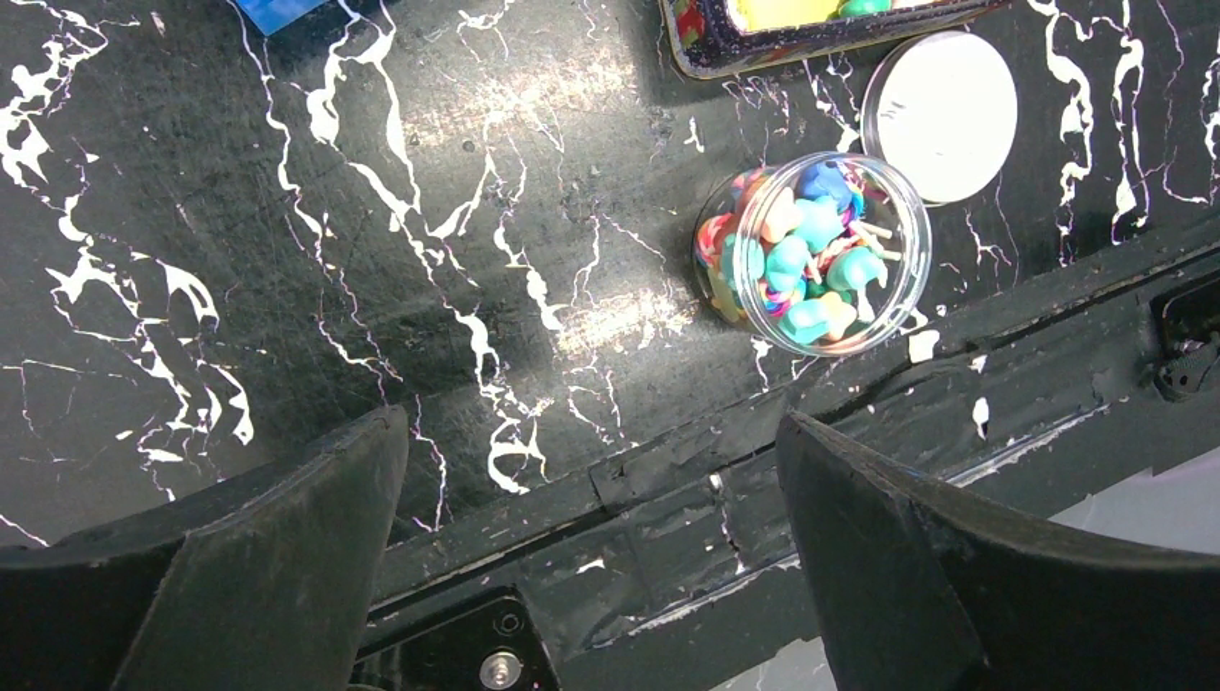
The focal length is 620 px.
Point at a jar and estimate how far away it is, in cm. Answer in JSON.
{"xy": [815, 226], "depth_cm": 25.5}
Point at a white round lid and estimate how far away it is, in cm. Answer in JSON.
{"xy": [943, 115], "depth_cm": 30.6}
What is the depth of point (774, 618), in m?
0.34
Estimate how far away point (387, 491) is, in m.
0.14
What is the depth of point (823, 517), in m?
0.12
